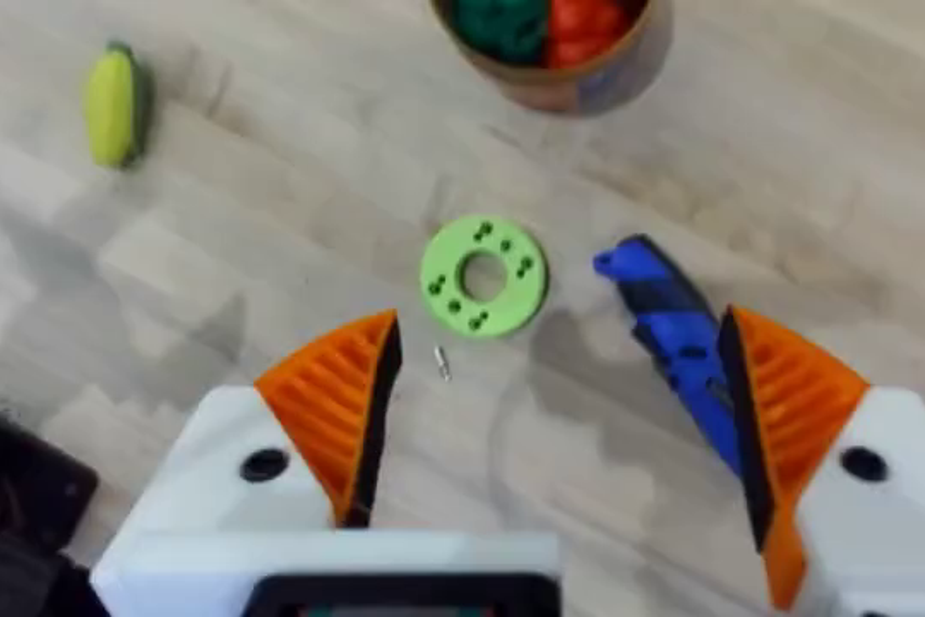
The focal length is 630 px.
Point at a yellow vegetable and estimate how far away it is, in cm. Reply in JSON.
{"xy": [112, 103], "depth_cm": 45.7}
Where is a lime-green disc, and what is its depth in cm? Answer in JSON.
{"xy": [485, 276], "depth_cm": 46.0}
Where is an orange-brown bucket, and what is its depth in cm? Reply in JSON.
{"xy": [550, 53], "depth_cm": 41.1}
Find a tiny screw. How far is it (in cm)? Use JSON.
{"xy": [442, 364], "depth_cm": 46.3}
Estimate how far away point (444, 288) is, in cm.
44.4
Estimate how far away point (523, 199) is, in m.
0.460
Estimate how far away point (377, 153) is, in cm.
47.1
